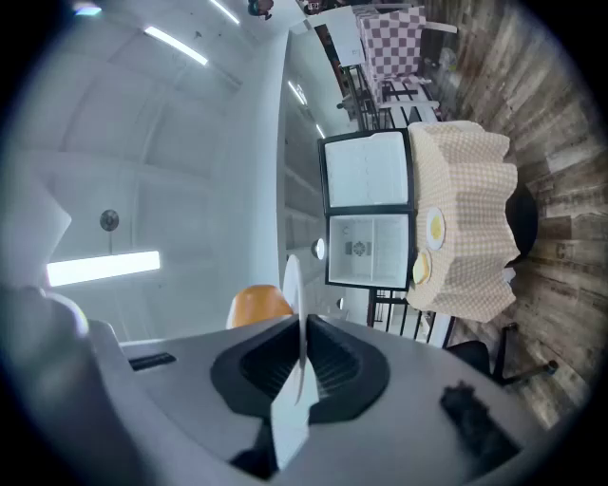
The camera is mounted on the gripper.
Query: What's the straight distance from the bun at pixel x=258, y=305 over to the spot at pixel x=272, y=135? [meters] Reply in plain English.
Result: From the bun at pixel x=258, y=305 to the spot at pixel x=272, y=135 it is 2.623 meters.
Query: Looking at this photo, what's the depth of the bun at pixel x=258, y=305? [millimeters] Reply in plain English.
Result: The bun at pixel x=258, y=305 sits 112 millimeters from the camera.
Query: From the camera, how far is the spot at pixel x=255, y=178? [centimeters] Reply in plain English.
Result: Relative to the camera, the spot at pixel x=255, y=178 sits at a depth of 211.3 centimeters.
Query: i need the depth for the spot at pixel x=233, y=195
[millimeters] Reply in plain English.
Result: The depth of the spot at pixel x=233, y=195 is 2331 millimeters.
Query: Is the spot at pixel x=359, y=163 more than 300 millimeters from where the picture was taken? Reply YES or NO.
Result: YES
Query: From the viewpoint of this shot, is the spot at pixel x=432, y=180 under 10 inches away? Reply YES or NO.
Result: NO
